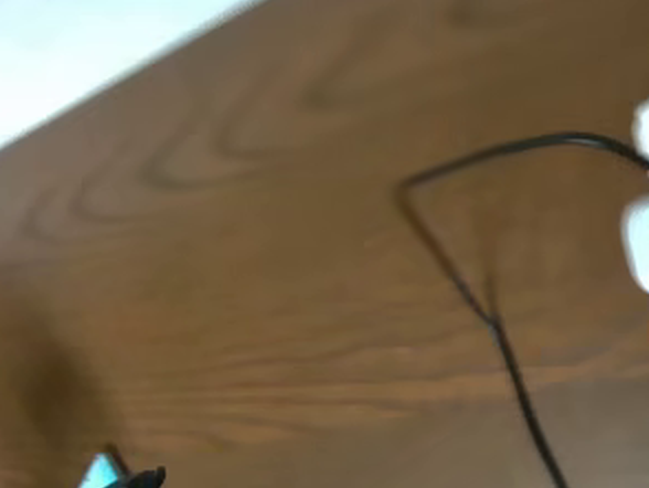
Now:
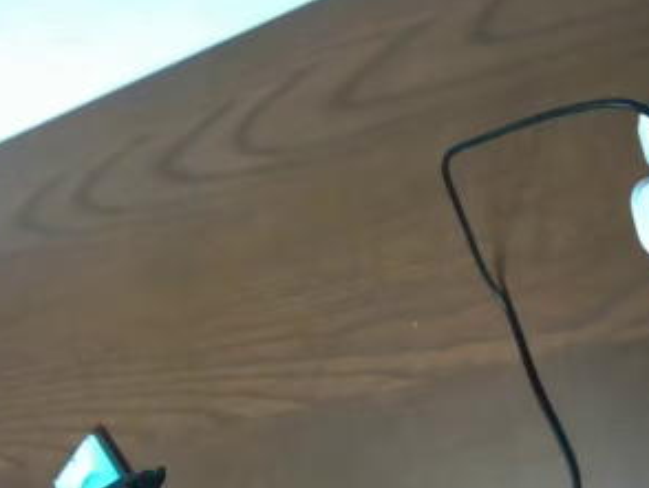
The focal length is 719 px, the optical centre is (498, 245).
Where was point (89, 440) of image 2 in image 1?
[100, 458]
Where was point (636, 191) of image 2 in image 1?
[629, 217]
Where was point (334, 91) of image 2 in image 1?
[311, 87]
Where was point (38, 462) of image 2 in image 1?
[57, 477]
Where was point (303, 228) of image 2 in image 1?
[287, 242]
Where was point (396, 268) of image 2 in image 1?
[382, 288]
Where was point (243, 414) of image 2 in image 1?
[240, 440]
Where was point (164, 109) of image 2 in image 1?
[146, 110]
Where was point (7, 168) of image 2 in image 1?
[9, 175]
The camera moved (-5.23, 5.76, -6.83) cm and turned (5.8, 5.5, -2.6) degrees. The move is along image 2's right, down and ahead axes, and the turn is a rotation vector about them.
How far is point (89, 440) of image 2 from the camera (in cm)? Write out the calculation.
Match in image 1: (100, 458)
Lens distortion: small
With the camera's turn undone = (100, 458) rotated by (-5.8, -5.5, 2.6) degrees = (-25, 534)
Disparity in x = -25 - 89 = -114 px
Pixels from centre = -25 - 498 = -523 px
Depth = (focal length * move right - pixels from centre * move ahead) / disparity = (719 * (-5.23) - (-523) * (-6.83)) / (-114) = (-3760.37 - 3572.09) / (-114) = -7332.46 / (-114) = 64.3 cm
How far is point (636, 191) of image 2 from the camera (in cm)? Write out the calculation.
Match in image 1: (629, 217)
Lens distortion: small
With the camera's turn undone = (629, 217) rotated by (-5.8, -5.5, 2.6) degrees = (558, 294)
Disparity in y = 294 - 191 = 103 px
Pixels from centre = 294 - 245 = 49 px
Depth = (focal length * move down - pixels from centre * move ahead) / disparity = (719 * 5.76 - 49 * (-6.83)) / 103 = (4141.44 - (-334.67)) / 103 = 4476.11 / 103 = 43.5 cm
